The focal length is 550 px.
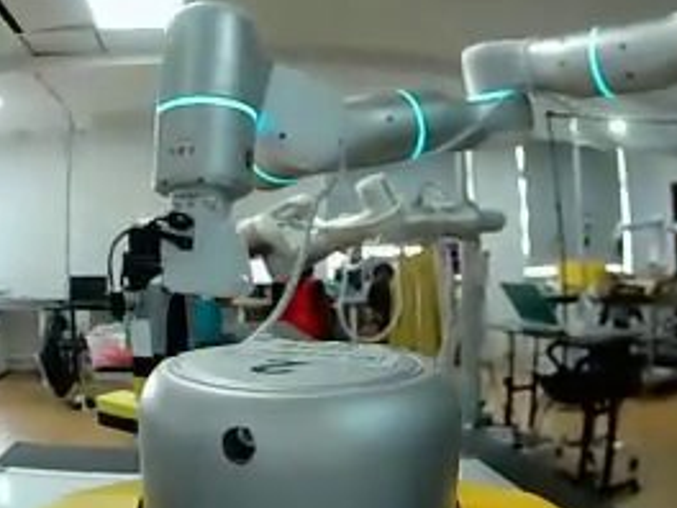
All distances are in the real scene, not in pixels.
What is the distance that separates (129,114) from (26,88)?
3.301 feet

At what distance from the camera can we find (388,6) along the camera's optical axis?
318.9 centimetres

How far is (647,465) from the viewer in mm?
2248

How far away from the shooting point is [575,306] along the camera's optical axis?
4.361 meters

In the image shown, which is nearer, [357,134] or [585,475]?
[357,134]

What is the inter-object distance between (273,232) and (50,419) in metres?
2.672

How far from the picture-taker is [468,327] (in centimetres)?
231.1

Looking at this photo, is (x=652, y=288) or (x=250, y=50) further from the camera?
(x=652, y=288)

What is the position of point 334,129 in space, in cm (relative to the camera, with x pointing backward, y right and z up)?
(-59.8, -0.4, 13.9)

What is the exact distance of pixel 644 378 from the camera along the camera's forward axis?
141.36 inches

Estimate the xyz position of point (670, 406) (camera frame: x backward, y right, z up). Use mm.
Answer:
(-3136, 2299, -1044)

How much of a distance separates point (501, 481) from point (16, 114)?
4930 mm

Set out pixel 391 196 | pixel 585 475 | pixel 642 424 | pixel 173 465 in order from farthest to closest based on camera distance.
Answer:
pixel 642 424 → pixel 585 475 → pixel 391 196 → pixel 173 465

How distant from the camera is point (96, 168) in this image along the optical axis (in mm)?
4405

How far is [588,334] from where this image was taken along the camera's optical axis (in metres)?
2.055

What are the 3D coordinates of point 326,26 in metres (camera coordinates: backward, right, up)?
(-3.494, -0.067, 1.554)

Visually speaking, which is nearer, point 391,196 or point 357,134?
point 357,134

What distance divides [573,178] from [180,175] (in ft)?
15.727

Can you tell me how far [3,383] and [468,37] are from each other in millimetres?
4835

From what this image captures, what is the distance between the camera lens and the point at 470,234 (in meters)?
2.066

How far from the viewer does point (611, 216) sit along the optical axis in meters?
4.654

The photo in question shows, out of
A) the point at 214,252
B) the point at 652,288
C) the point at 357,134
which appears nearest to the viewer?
the point at 214,252

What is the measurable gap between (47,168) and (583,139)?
482.2 cm
